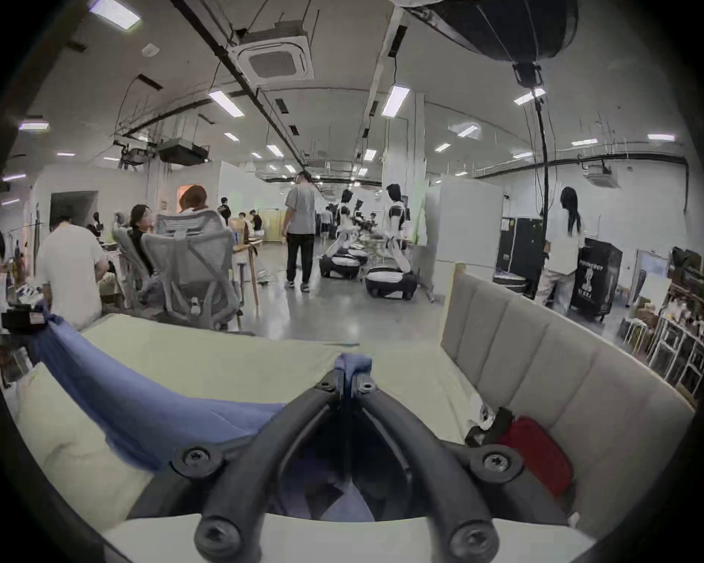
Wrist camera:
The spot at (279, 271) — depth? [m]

3.837 meters.

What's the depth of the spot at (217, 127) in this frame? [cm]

460.2 centimeters.

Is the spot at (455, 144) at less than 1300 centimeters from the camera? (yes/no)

Yes.

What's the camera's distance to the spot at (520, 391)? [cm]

38.4 centimeters.

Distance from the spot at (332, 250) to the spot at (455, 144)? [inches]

212.6 inches.

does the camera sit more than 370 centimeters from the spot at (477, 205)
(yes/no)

No.

